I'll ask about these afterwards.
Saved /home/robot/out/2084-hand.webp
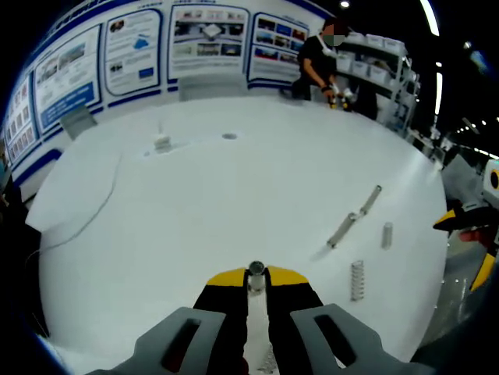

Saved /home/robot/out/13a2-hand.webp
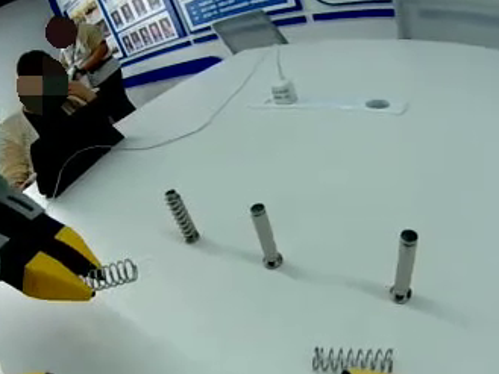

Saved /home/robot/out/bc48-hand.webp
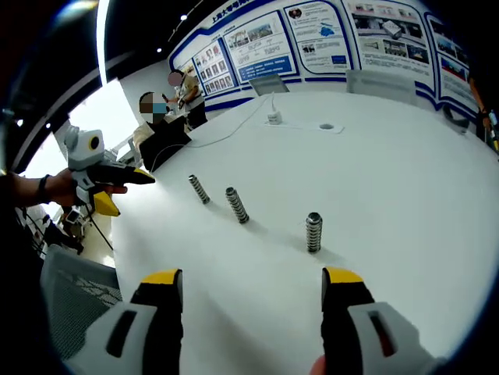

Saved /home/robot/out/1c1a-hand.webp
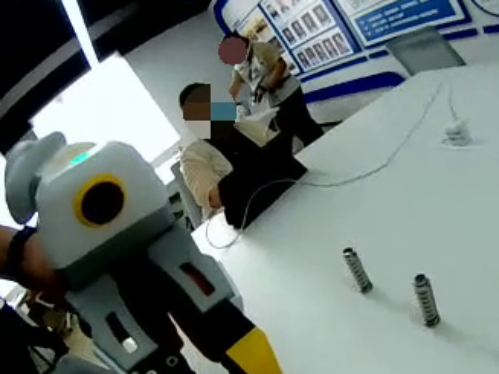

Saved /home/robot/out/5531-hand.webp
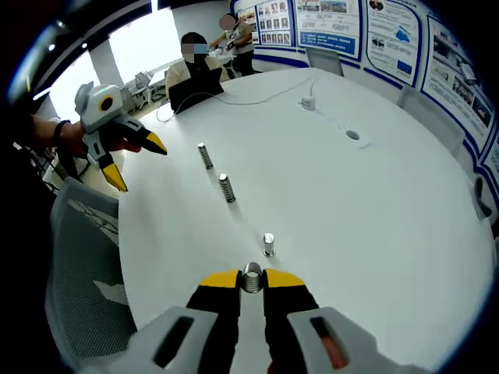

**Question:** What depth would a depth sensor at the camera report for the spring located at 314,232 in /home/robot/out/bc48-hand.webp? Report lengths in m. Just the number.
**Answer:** 0.142

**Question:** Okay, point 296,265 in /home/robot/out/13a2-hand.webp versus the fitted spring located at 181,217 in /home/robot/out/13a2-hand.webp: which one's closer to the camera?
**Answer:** point 296,265 in /home/robot/out/13a2-hand.webp

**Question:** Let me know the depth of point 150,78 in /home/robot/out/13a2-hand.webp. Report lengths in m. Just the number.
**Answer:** 3.465

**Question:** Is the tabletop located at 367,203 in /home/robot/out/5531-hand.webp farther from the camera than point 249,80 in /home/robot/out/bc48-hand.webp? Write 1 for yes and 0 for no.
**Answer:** 0

